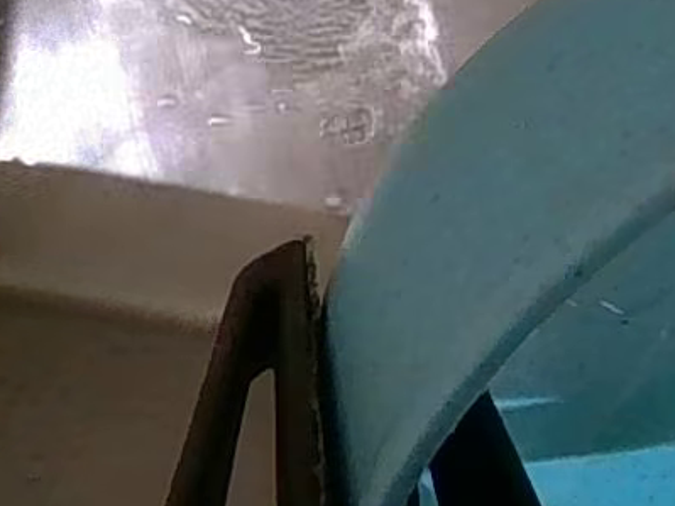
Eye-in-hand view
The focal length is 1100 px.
Which object lies further away from the lens, the point at column 163, row 166 or the point at column 655, row 417? Reply in plain English.
Between the point at column 163, row 166 and the point at column 655, row 417, the greater distance from the camera belongs to the point at column 163, row 166.
I want to know how far the point at column 71, row 317 is from the camera. Measure in millimeters. Reply in plain English.
From where the picture was taken, the point at column 71, row 317 is about 411 mm away.
If you measured from the camera, would the point at column 643, row 444 or the point at column 58, row 51 be closer? Reply in plain English.
For the point at column 643, row 444 versus the point at column 58, row 51, closer to the camera is the point at column 643, row 444.
